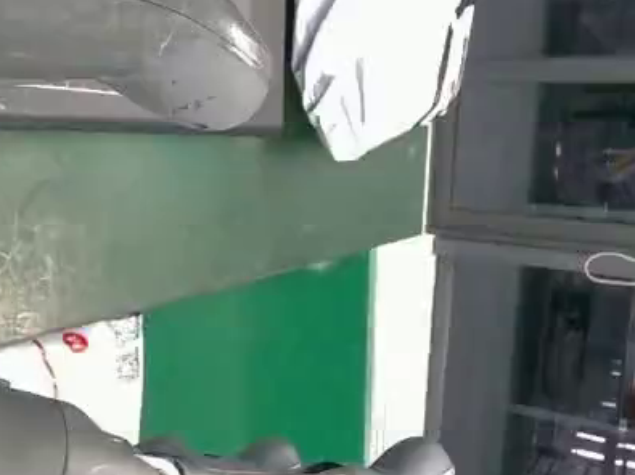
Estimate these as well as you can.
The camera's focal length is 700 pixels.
Prompt: I wonder if the spot at pixel [323, 77] is further away from the camera than the parcel near [76, 357]. True or false?
Response: true

Prompt: Pick the nearer of the spot at pixel [487, 243] and the spot at pixel [150, 426].
Response: That would be the spot at pixel [150, 426].

Prompt: Hey, which is nearer the camera, the spot at pixel [195, 336] or the spot at pixel [516, 196]?
Response: The spot at pixel [195, 336] is closest.

Prompt: Tell me how far into the scene the spot at pixel [389, 103] sits, measured from the camera.
Response: Looks like 57.9 centimeters.

